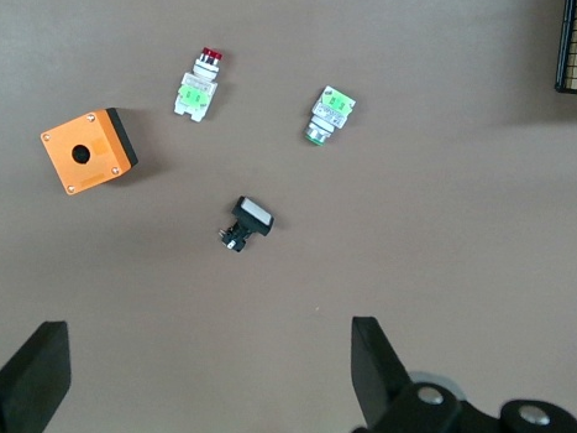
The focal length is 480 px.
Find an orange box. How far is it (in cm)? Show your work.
Position in the image: (89, 150)
Edge pixels: (55, 165), (126, 134)
Size in the image = sqrt((126 - 55)**2 + (165 - 134)**2) = 77 px
Actual size ~ 8.7 cm
Depth = focal length * actual size / size in the image = 480 * 8.7 / 77 = 54.2 cm
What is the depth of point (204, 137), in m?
0.583
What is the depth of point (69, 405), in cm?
66.6
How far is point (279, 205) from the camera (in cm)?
59.0
